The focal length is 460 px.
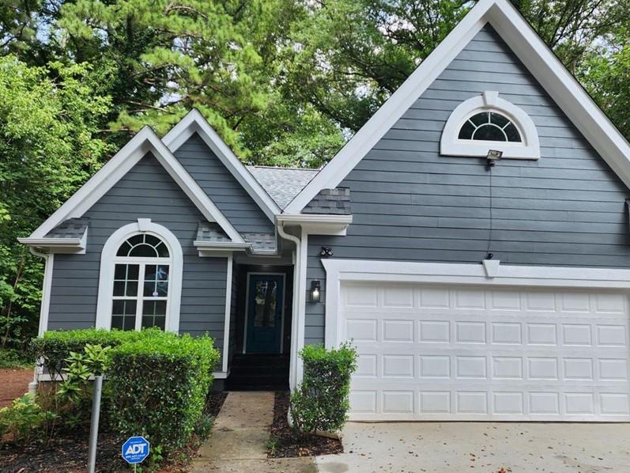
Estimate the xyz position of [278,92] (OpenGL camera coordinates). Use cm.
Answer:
(-167, 682, -2188)

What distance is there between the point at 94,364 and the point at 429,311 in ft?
15.3

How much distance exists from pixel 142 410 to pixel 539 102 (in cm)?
699

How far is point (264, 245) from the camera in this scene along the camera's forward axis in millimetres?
10090

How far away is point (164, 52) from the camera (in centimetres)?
1828

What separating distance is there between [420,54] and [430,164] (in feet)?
50.2

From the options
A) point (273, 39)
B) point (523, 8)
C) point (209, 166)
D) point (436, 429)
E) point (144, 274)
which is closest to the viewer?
point (436, 429)

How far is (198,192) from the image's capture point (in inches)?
353

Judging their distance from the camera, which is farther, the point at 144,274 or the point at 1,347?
the point at 1,347

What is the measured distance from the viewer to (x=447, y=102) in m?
7.02

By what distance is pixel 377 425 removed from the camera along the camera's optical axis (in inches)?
255

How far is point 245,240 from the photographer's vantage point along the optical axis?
33.3ft

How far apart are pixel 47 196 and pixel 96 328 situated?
24.4 ft

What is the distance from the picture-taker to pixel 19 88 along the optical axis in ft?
44.7

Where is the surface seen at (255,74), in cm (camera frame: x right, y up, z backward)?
(-251, 697, -2003)

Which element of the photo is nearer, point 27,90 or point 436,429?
point 436,429

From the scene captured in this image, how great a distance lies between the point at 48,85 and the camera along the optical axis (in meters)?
14.8

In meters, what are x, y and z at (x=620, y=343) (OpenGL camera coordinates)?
(4.70, -1.65, -6.75)

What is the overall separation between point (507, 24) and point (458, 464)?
20.5 ft

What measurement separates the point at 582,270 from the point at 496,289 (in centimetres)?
136

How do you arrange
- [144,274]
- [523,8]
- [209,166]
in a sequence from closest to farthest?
[144,274] → [209,166] → [523,8]

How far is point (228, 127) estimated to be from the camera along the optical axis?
738 inches

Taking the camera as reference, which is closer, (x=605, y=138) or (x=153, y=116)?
(x=605, y=138)
